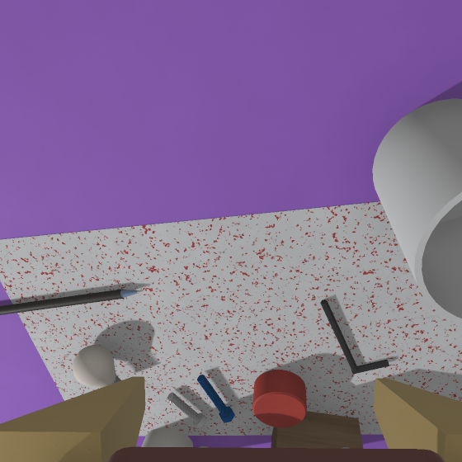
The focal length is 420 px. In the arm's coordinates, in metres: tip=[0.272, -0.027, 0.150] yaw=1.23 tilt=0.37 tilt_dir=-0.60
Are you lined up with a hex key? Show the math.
Hex key: pixel (345, 346)
Going straight down, the gripper lands at: (270, 206)
Gap right in the image ≈ 0.066 m
Gap up in the image ≈ -0.121 m
Image right, in the arm's axes = (cos(yaw), sin(yaw)) = (cos(1.23), sin(1.23)) = (0.334, 0.942)
Image up, in the arm's axes = (-sin(yaw), cos(yaw)) = (-0.942, 0.334)
Move = gap right × image right + gap up × image up = 0.066 × (0.334, 0.942) + (-0.121) × (-0.942, 0.334) = (0.136, 0.022) m
Goal = tip + move = (0.272, -0.027) + (0.136, 0.022) = (0.408, -0.005) m
Distance to move = √(0.136² + 0.022²) = 0.138 m
Lined up (within 0.02 m)? 0.138 ≥ 0.02, so no
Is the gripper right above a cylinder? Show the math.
Cylinder: pixel (280, 398)
Going straight down, the gripper lands at: (270, 206)
Gap right in the image ≈ 0.016 m
Gap up in the image ≈ -0.165 m
Image right, in the arm's axes = (cos(yaw), sin(yaw)) = (cos(1.23), sin(1.23)) = (0.334, 0.942)
Image up, in the arm's axes = (-sin(yaw), cos(yaw)) = (-0.942, 0.334)
Move = gap right × image right + gap up × image up = 0.016 × (0.334, 0.942) + (-0.165) × (-0.942, 0.334) = (0.161, -0.040) m
Goal = tip + move = (0.272, -0.027) + (0.161, -0.040) = (0.433, -0.067) m
Distance to move = √(0.161² + (-0.040)²) = 0.166 m
Lined up (within 0.02 m)? 0.166 ≥ 0.02, so no
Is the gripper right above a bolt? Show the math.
Bolt: pixel (216, 400)
Going straight down, the gripper lands at: (270, 206)
Gap right in the image ≈ -0.040 m
Gap up in the image ≈ -0.196 m
Image right, in the arm's axes = (cos(yaw), sin(yaw)) = (cos(1.23), sin(1.23)) = (0.334, 0.942)
Image up, in the arm's axes = (-sin(yaw), cos(yaw)) = (-0.942, 0.334)
Move = gap right × image right + gap up × image up = -0.040 × (0.334, 0.942) + (-0.196) × (-0.942, 0.334) = (0.171, -0.103) m
Goal = tip + move = (0.272, -0.027) + (0.171, -0.103) = (0.443, -0.130) m
Distance to move = √(0.171² + (-0.103)²) = 0.200 m
Lined up (within 0.02 m)? 0.200 ≥ 0.02, so no
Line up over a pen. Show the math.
Pen: pixel (67, 301)
Going straight down, the gripper lands at: (270, 206)
Gap right in the image ≈ -0.162 m
Gap up in the image ≈ -0.093 m
Image right, in the arm's axes = (cos(yaw), sin(yaw)) = (cos(1.23), sin(1.23)) = (0.334, 0.942)
Image up, in the arm's axes = (-sin(yaw), cos(yaw)) = (-0.942, 0.334)
Move = gap right × image right + gap up × image up = -0.162 × (0.334, 0.942) + (-0.093) × (-0.942, 0.334) = (0.033, -0.184) m
Goal = tip + move = (0.272, -0.027) + (0.033, -0.184) = (0.305, -0.211) m
Distance to move = √(0.033² + (-0.184)²) = 0.187 m
Lined up already (within 0.02 m)? 0.187 ≥ 0.02, so no
